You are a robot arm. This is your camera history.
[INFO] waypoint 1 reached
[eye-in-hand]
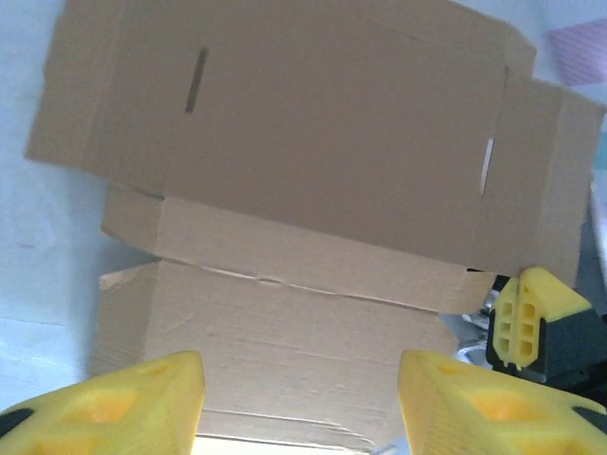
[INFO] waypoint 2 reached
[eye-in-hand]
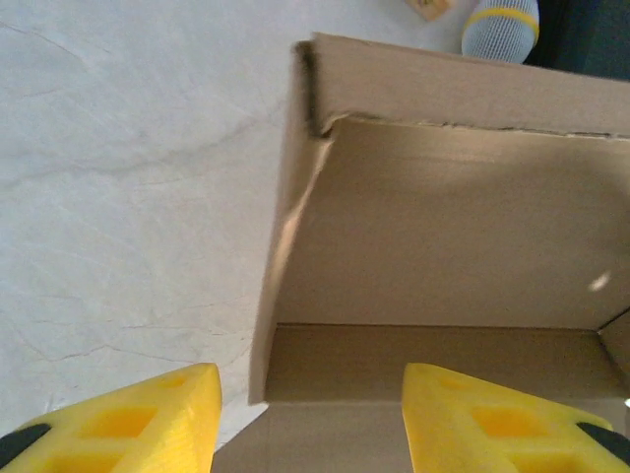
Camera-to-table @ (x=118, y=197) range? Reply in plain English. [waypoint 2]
Roughly 248 mm.
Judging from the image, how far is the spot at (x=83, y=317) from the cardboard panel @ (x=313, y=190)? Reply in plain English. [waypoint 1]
Around 183 mm, point to point.
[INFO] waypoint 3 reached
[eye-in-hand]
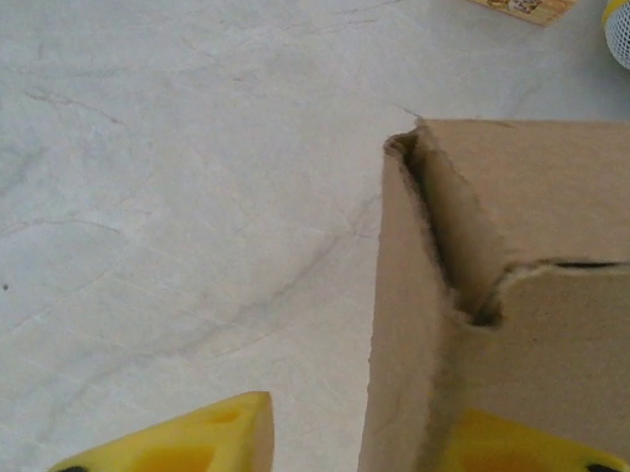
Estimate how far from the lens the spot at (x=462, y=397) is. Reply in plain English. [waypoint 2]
Somewhere near 71 mm.
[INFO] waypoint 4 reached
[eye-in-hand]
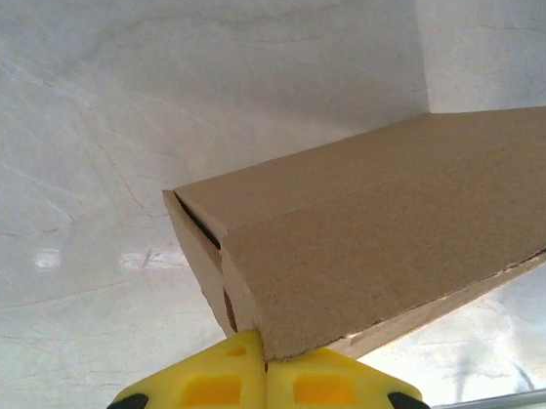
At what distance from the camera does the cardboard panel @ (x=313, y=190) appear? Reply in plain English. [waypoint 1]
Close to 225 mm.
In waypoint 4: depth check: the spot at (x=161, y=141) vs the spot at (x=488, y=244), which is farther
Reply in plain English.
The spot at (x=161, y=141) is further away.
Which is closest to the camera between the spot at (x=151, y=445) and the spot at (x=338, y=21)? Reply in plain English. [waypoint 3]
The spot at (x=151, y=445) is nearer the lens.
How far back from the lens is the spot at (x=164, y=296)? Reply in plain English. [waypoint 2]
266 mm, roughly.
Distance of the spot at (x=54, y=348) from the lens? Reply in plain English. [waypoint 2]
Its depth is about 250 mm.
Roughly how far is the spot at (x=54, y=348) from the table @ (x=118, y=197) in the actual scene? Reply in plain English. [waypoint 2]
The distance is about 107 mm.
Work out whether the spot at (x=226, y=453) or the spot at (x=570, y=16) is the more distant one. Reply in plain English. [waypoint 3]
The spot at (x=570, y=16) lies farther out.
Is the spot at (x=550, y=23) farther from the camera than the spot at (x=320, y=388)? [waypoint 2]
yes
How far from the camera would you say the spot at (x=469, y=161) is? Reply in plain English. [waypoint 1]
That's 241 mm.
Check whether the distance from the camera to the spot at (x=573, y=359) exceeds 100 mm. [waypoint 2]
yes
